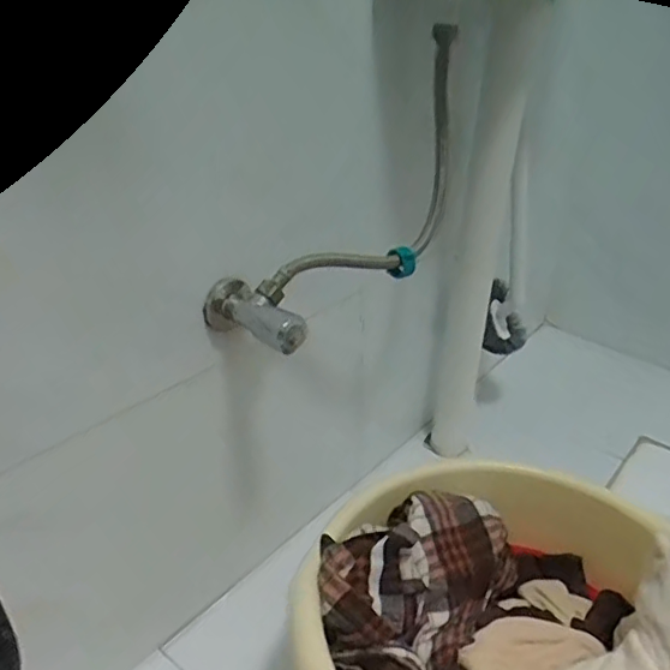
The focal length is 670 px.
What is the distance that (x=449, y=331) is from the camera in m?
0.902

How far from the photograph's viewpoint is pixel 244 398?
64.7 centimetres

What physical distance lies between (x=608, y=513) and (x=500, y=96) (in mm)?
438

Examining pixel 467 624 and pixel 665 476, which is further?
pixel 665 476

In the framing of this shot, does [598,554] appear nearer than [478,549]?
No

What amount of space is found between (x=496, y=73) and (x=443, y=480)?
1.399ft

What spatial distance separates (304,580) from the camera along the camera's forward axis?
1.764 feet

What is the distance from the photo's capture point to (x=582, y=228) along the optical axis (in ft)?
3.809

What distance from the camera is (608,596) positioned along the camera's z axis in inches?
24.03

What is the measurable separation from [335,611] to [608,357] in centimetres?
85.8

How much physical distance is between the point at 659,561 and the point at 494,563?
13.2 centimetres

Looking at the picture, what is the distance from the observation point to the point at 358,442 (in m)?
0.812

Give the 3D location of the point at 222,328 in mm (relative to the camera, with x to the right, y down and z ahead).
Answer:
(-99, -6, 594)

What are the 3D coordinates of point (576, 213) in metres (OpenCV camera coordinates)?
(0.408, -0.205, 1.135)

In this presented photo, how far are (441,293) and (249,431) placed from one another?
1.071 feet

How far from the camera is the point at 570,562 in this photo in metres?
0.637

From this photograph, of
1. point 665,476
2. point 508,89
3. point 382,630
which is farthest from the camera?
point 665,476

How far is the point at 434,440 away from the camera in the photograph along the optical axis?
0.955m

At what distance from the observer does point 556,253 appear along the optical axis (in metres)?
1.293

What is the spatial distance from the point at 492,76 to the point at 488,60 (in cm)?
1.7

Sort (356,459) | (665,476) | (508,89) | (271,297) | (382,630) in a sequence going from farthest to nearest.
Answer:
(665,476) → (356,459) → (508,89) → (271,297) → (382,630)

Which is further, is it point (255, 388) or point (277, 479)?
point (277, 479)

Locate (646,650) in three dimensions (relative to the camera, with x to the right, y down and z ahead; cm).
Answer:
(21.8, 22.1, 47.1)
